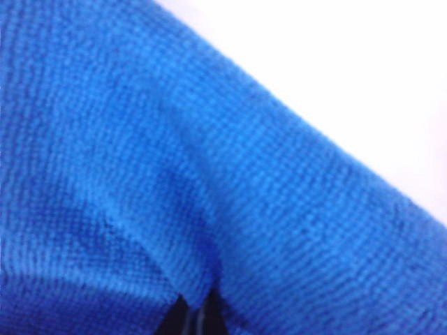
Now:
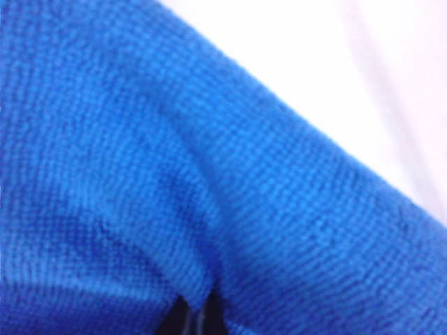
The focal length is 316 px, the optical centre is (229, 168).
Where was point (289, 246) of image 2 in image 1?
moved
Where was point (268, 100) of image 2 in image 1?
moved
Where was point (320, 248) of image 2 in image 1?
moved
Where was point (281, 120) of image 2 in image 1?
moved
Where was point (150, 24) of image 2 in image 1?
moved
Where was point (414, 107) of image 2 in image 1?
out of view
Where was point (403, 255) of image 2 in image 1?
moved
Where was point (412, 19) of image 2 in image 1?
out of view
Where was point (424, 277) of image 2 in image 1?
moved
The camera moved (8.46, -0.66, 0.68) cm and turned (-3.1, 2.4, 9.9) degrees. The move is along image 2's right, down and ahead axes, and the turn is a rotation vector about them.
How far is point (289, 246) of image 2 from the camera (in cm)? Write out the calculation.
Match in image 1: it moved, so can't triangulate
Estimated depth: about 8.2 cm
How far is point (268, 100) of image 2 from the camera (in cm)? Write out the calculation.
Match in image 1: it moved, so can't triangulate
Estimated depth: about 8.7 cm
